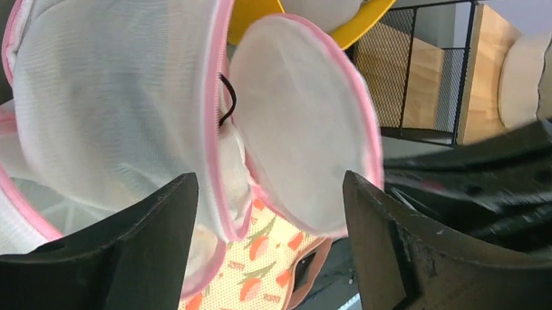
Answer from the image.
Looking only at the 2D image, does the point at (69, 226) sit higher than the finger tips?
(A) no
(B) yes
(A) no
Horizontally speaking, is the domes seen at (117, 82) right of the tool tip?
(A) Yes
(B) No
(B) No
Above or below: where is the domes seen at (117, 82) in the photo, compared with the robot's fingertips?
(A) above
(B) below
(A) above
